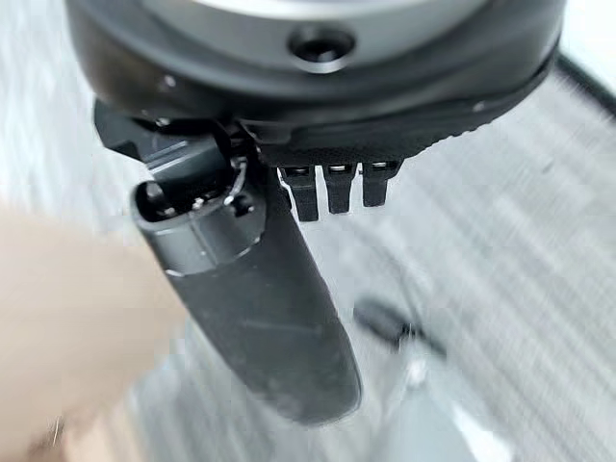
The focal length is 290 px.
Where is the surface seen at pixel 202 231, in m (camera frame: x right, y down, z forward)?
(-0.022, -0.002, 0.061)

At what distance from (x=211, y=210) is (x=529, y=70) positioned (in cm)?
6.0

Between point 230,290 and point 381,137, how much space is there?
0.05 meters

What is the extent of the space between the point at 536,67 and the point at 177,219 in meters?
0.07

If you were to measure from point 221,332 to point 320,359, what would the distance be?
3.7 centimetres

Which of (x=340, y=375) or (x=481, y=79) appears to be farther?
(x=340, y=375)

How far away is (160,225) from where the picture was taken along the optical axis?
6.1 centimetres

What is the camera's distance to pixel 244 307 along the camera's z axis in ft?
0.25

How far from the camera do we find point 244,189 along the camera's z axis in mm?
61

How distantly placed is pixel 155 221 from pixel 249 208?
2.1 centimetres

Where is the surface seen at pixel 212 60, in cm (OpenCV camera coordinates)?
(-1.3, -2.5, 4.0)

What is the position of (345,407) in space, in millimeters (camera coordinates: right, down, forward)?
(17, 76, 132)

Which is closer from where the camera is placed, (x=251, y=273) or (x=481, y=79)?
(x=481, y=79)

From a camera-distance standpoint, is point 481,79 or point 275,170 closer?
point 481,79

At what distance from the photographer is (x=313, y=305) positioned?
8.6 centimetres

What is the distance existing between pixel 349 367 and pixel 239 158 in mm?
95

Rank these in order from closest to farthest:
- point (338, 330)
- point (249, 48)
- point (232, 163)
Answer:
1. point (249, 48)
2. point (232, 163)
3. point (338, 330)

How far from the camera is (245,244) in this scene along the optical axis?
0.07m

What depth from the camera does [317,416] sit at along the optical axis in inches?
5.03

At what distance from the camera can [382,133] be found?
53 millimetres

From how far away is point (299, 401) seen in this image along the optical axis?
4.50 inches

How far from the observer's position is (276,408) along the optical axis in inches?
4.53

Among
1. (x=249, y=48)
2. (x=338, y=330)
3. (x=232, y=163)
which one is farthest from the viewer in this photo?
(x=338, y=330)
